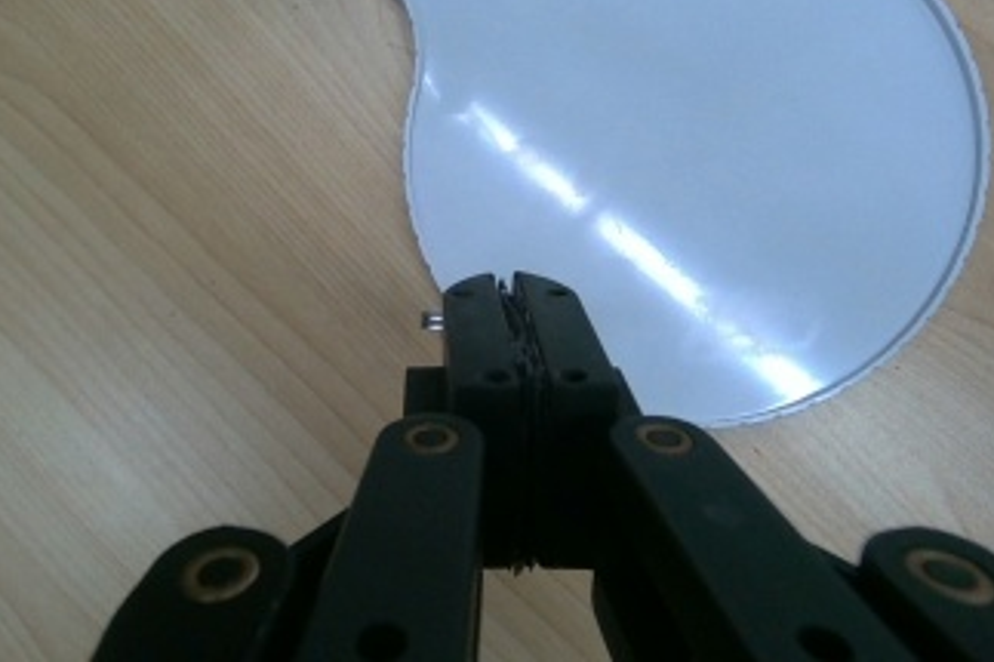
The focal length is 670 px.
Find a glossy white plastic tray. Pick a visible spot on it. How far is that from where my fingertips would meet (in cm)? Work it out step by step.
Where the fingertips would meet: at (501, 331), depth ≈ 11.2 cm
Glossy white plastic tray: at (697, 146), depth ≈ 20.3 cm
Ahead = object depth - fingertip depth = 20.3 - 11.2 = 9.1 cm
Right of the fingertips ≈ 6.7 cm
Down from the fingertips ≈ -5.1 cm
Straight-line distance = √(ahead² + right² + down²) = √(9.1² + 6.7² + (-5.1)²) = 12.4 cm
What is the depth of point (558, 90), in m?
0.210
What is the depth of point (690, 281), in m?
0.199
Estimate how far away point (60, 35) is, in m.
0.249
